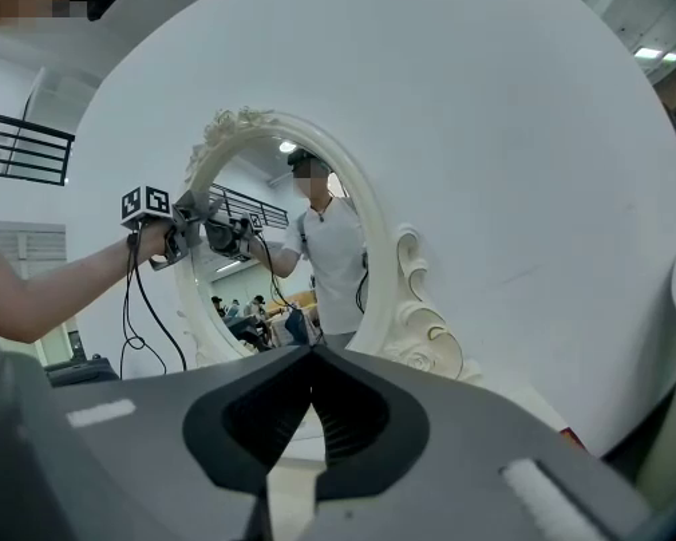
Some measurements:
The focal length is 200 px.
measured depth of the spot at 380,109 = 34.1 cm.
camera range to the spot at 218,319 = 49.4 cm.
camera range to the spot at 380,118 = 34.5 cm.
camera depth of the spot at 490,327 = 35.8 cm.
